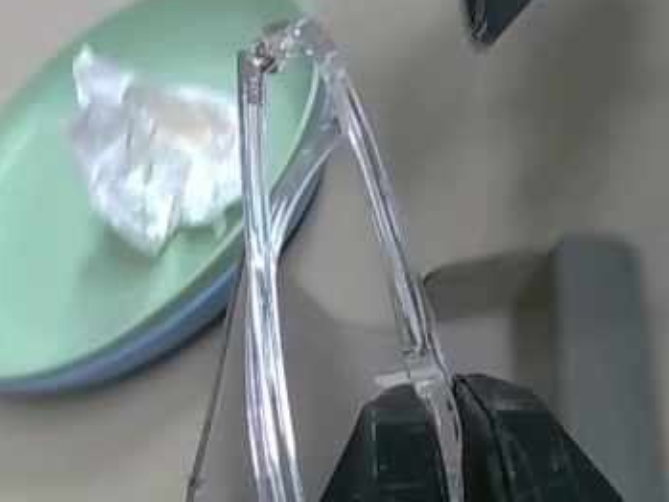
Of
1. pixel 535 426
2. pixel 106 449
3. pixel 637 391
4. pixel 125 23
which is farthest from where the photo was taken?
pixel 125 23

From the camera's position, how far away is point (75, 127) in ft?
0.972

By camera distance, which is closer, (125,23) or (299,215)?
(299,215)

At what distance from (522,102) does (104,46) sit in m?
0.212

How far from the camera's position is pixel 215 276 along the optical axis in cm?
24.2

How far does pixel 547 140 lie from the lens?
0.784 ft

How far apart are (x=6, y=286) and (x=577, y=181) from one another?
0.222m

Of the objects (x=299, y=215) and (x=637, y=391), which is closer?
(x=637, y=391)

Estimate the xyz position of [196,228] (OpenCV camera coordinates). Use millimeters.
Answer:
(-50, -8, 278)

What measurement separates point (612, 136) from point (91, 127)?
0.615 feet

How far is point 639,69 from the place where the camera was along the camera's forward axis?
0.240 meters

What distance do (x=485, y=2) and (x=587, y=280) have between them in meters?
0.075

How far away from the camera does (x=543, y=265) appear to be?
20.9cm

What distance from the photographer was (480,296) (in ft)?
0.693

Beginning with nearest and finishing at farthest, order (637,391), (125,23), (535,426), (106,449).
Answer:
(535,426) < (637,391) < (106,449) < (125,23)

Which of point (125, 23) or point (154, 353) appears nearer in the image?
point (154, 353)

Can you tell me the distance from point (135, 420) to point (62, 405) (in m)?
0.036

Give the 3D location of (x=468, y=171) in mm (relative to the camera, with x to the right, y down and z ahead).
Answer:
(43, -25, 244)

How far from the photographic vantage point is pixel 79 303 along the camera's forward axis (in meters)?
0.285

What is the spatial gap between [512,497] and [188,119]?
0.246m

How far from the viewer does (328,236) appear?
0.252m

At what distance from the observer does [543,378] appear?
18.8 cm

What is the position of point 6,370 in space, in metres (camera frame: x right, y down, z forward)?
(-0.119, 0.044, 0.275)
